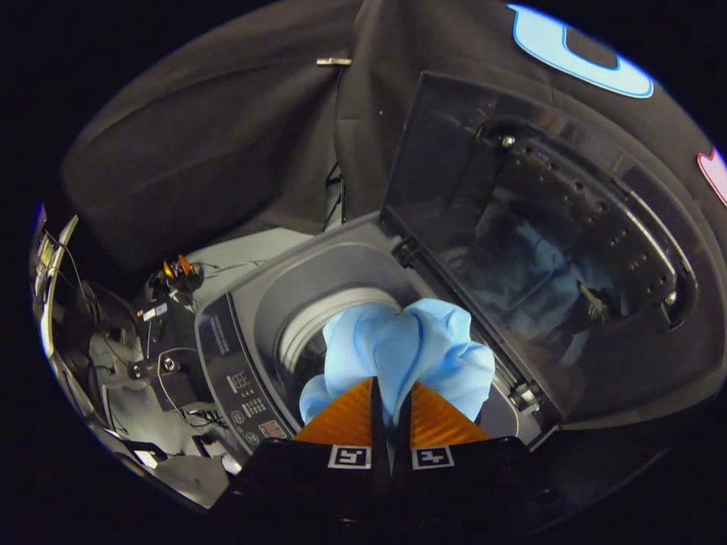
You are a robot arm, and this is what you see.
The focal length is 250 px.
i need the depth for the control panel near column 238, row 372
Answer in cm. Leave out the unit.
19.8
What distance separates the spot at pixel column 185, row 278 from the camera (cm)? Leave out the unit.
96.5
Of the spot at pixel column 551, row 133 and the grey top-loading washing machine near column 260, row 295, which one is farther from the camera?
grey top-loading washing machine near column 260, row 295
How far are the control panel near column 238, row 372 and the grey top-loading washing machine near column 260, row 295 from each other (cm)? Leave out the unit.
10.4
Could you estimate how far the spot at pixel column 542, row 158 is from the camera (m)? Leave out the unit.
0.114
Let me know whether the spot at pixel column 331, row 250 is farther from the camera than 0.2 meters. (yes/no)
Yes.
